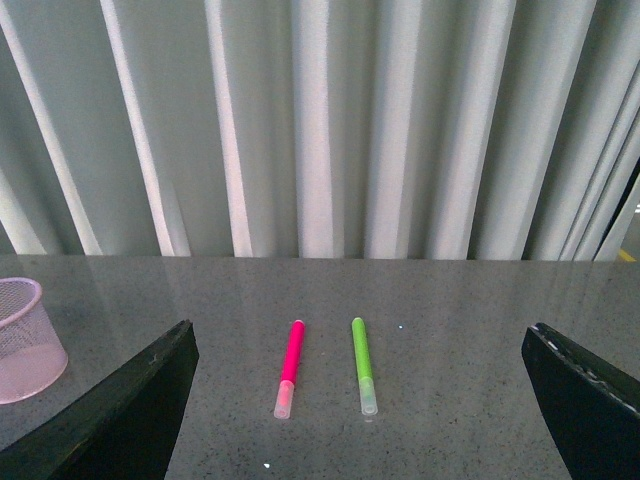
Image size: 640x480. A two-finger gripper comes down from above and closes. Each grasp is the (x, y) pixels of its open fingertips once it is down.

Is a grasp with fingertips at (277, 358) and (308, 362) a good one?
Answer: Yes

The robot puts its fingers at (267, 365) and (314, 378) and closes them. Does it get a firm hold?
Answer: Yes

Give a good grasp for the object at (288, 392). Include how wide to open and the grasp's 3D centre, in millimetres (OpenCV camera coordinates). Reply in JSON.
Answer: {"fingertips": [[276, 364], [308, 366]], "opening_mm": 37, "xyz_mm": [-32, 136, 448]}

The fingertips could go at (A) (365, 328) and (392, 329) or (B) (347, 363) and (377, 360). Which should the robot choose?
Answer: B

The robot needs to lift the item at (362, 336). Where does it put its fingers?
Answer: [[345, 361], [380, 361]]

